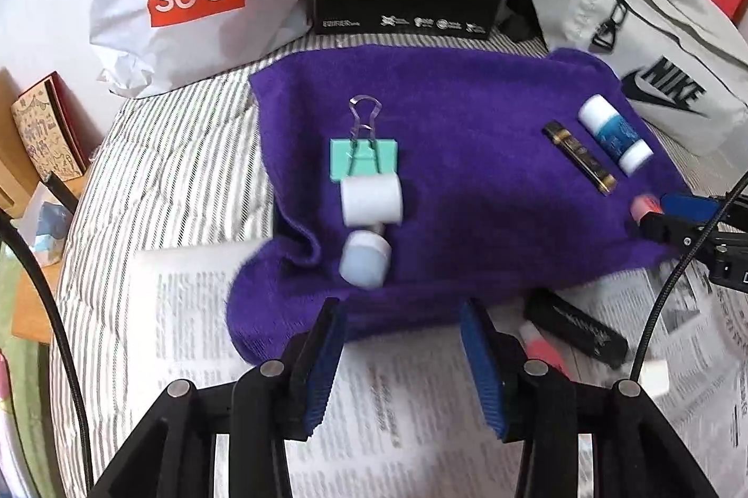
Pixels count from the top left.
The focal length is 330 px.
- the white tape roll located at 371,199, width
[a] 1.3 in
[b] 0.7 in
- a
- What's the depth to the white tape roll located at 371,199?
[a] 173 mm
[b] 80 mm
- a
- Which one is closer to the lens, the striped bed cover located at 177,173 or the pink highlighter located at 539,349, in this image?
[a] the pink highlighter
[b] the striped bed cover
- a
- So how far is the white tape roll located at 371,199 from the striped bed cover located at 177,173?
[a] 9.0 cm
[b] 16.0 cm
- b
